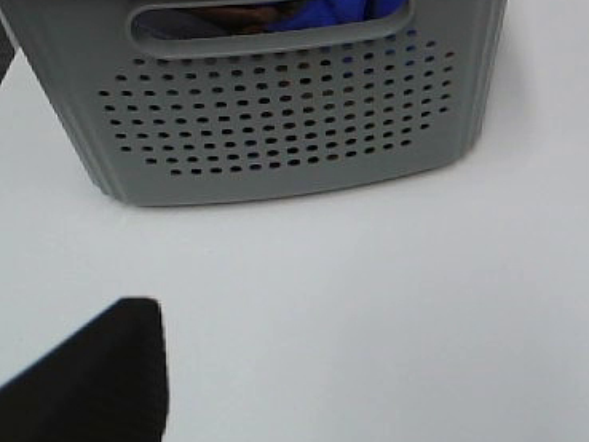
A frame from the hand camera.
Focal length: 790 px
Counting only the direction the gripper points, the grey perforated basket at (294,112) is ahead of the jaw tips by 26.7 cm.
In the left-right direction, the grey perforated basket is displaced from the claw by 4.4 cm left.
